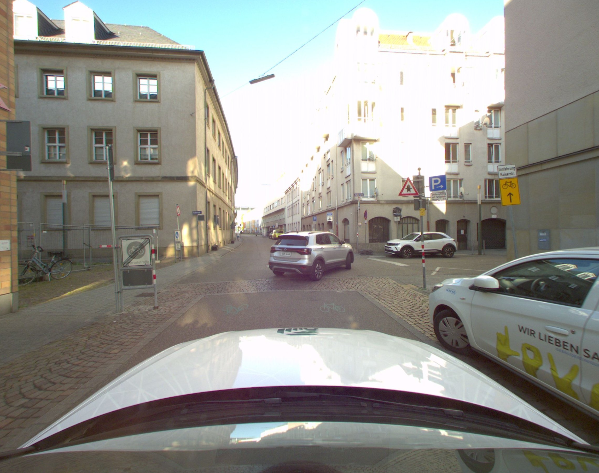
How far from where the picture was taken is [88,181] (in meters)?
15.8

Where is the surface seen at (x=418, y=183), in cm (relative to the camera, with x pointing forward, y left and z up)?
(1849, -862, 380)

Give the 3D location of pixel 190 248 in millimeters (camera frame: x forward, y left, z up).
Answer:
(16585, 7239, -772)

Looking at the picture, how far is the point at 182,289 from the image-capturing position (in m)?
7.46

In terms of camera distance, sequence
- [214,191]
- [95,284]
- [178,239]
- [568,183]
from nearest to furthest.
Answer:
[568,183], [95,284], [178,239], [214,191]

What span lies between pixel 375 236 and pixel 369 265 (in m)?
11.9

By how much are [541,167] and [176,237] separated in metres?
14.8

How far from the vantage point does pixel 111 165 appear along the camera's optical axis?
17.4 ft

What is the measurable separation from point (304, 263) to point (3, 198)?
270 inches

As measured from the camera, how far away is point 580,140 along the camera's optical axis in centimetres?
488

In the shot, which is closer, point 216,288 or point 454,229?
point 216,288

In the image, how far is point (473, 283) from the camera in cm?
296

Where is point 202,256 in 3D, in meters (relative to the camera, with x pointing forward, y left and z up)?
(16.98, 6.57, -1.32)

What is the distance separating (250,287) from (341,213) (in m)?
14.5

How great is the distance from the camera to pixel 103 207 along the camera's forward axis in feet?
52.8

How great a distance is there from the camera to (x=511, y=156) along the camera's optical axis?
20.3ft

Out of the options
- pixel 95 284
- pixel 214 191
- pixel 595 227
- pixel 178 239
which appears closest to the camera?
pixel 595 227

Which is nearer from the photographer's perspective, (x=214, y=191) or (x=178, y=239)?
(x=178, y=239)

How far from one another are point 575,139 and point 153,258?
28.9 ft

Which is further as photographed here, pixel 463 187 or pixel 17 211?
pixel 463 187

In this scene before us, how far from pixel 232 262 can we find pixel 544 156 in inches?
482

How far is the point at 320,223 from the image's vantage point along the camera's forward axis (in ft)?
91.7

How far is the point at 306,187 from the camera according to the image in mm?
34857
